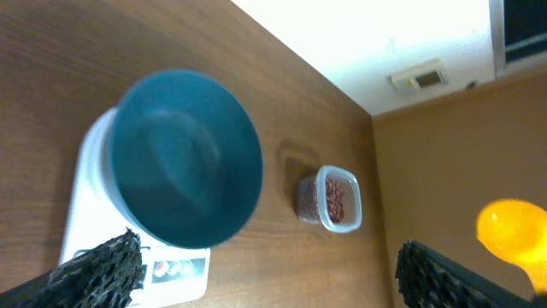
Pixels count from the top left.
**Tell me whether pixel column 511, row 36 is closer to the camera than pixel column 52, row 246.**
no

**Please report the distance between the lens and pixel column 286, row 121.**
approx. 57.1 cm

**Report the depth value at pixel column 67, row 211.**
approx. 25.7 cm

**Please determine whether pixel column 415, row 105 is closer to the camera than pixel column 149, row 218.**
no

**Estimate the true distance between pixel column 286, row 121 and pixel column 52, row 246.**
approx. 42.3 cm

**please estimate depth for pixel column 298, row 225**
approx. 53.4 cm

